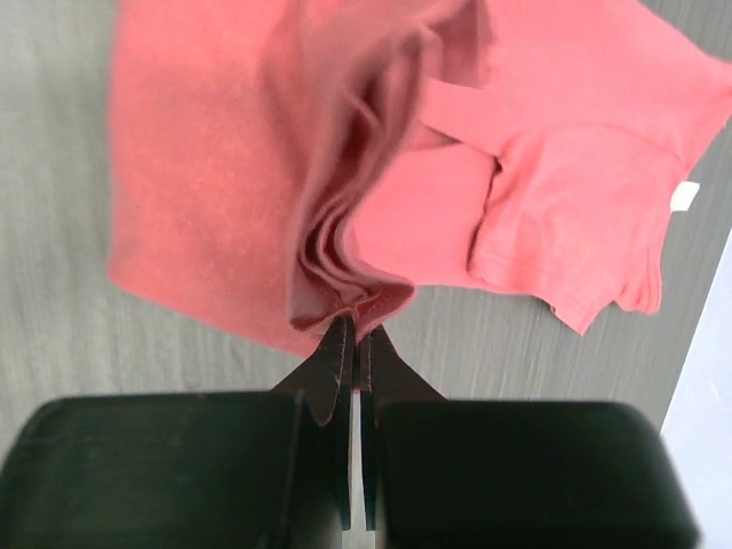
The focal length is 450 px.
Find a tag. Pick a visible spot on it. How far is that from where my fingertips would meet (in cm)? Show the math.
Where the fingertips would meet: at (359, 328), depth ~ 14.9 cm
Tag: at (687, 189), depth ~ 40.9 cm
Forward = object depth - fingertip depth = 40.9 - 14.9 = 26.0 cm
Right of the fingertips ~ 29.9 cm
Down from the fingertips ~ -9.6 cm
Total distance = sqrt(forward**2 + right**2 + down**2) = sqrt(26.0**2 + 29.9**2 + (-9.6)**2) = 40.8 cm
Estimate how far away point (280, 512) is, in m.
0.035
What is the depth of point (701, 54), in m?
0.351
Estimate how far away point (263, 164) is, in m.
0.180
